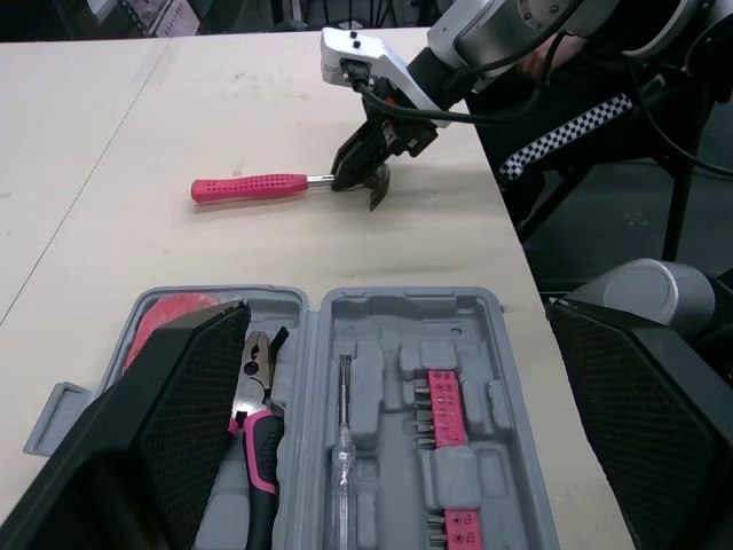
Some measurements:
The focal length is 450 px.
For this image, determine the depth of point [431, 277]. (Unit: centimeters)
36
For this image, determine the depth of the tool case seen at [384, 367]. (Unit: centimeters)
29
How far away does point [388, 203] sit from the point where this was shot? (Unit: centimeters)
43
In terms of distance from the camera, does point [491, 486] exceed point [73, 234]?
nope
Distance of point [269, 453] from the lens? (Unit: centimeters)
25
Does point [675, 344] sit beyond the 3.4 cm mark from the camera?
yep
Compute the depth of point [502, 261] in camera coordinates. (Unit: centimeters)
37
